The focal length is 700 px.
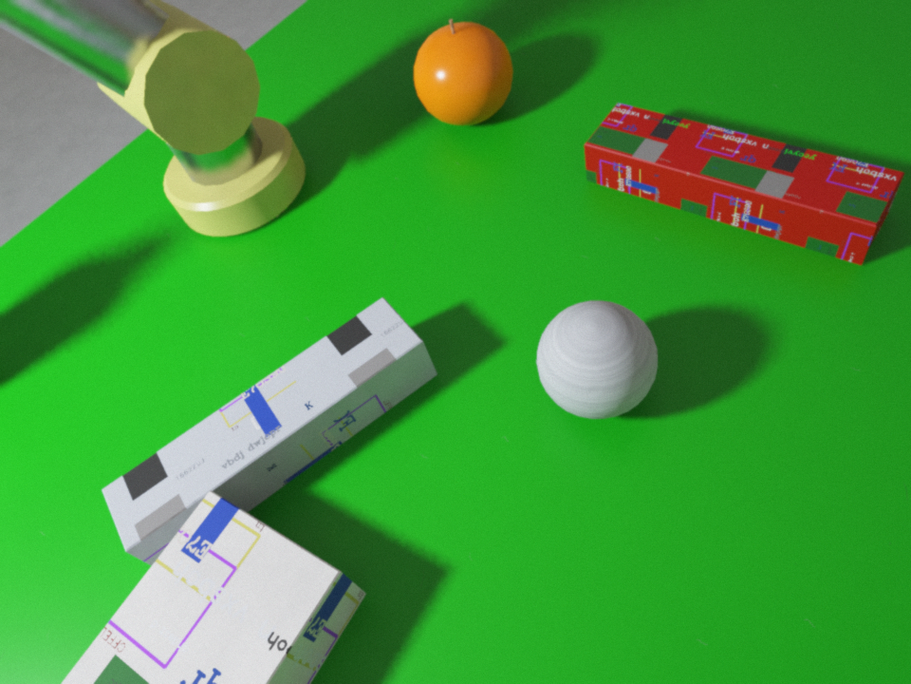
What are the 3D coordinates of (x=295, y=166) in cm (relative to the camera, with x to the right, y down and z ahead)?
(-12.3, -13.5, 53.6)

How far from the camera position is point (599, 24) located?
0.592m

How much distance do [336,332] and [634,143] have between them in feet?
0.748

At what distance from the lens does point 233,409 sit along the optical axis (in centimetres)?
39.3

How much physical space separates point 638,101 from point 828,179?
170 mm

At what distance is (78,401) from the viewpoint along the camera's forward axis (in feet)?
1.550

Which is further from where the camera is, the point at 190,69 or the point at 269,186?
the point at 269,186

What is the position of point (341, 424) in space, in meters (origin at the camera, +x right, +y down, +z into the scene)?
(-0.065, 0.047, 0.397)

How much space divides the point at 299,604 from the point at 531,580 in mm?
112

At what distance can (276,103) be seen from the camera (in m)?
0.627

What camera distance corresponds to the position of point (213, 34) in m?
0.438

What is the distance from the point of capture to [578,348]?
34.2 cm

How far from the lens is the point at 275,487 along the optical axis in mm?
398

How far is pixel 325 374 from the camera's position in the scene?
15.50 inches

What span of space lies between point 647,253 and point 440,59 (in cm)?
20.6

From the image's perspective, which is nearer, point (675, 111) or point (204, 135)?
point (204, 135)
